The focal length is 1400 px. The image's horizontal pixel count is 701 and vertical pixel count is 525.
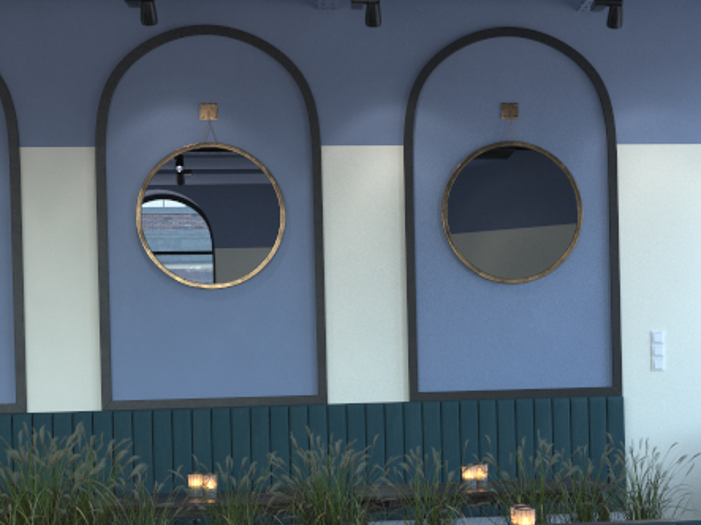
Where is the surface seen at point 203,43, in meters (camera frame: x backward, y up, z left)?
(-8.45, 1.27, 0.85)

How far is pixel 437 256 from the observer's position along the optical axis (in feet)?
27.6

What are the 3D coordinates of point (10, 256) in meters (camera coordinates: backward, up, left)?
(-8.35, 0.02, 1.94)

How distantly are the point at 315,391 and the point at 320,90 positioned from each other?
178cm

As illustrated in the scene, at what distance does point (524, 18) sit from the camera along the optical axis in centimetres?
850

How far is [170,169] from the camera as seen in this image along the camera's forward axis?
839 centimetres

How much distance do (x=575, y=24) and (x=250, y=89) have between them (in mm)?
1986

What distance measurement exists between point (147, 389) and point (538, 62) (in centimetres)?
303

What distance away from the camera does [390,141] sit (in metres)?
8.44

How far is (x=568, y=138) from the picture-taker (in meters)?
8.47

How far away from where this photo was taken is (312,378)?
835 centimetres

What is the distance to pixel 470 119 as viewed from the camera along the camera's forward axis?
8465mm

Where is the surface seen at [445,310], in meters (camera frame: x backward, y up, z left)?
(-8.40, -0.29, -0.57)

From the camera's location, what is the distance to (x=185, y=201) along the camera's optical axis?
8377 mm

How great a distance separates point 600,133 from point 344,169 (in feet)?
5.14

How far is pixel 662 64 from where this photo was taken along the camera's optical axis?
851 centimetres

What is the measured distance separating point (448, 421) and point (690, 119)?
2.37 metres

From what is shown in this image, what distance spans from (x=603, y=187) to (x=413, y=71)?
134 centimetres
